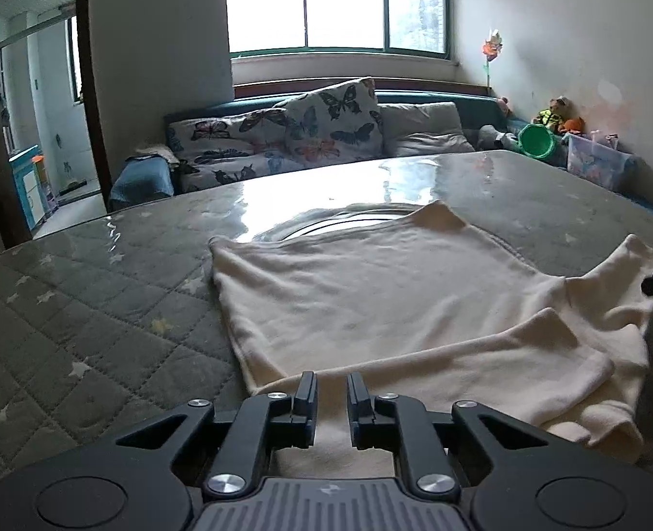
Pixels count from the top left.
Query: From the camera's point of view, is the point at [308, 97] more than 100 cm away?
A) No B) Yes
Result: B)
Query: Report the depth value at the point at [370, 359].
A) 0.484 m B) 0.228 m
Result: B)
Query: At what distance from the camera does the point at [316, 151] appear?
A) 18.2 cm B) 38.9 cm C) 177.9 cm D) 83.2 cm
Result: C)
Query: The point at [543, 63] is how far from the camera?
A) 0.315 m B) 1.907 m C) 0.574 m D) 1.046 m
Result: B)
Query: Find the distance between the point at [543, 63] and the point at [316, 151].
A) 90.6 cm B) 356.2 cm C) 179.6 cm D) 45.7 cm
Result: C)
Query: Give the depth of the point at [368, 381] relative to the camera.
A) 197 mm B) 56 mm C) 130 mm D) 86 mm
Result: A)
